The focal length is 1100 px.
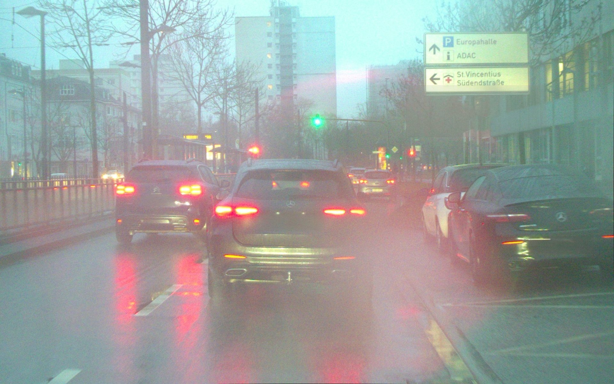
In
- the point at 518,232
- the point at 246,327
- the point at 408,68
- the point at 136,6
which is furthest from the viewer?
the point at 136,6

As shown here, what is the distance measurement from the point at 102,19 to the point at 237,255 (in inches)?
804

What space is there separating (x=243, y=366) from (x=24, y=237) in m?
9.39

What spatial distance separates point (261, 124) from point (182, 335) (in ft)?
7.53

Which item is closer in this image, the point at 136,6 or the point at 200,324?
the point at 200,324

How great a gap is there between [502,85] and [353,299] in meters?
17.9

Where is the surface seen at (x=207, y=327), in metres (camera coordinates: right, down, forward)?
(-1.00, 1.42, 11.20)

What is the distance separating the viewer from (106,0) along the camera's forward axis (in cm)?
3050

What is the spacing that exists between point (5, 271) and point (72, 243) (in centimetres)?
461

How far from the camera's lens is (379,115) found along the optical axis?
93.5ft

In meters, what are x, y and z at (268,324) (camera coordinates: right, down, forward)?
(-0.38, 1.40, 11.29)

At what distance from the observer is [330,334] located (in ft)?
36.8

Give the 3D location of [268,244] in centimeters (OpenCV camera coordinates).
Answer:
(-38, 58, 1136)

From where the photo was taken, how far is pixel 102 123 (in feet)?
100

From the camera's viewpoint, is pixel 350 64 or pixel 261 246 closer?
pixel 261 246

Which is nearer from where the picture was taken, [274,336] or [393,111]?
[274,336]

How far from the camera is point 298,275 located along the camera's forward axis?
37.1 ft

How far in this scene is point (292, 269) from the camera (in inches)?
444

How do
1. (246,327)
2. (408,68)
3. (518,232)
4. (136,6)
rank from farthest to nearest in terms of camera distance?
(136,6), (408,68), (518,232), (246,327)

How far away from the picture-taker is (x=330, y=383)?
441 inches

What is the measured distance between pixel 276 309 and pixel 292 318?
20 cm

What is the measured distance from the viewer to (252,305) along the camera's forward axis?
11310 mm

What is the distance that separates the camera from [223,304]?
11259mm
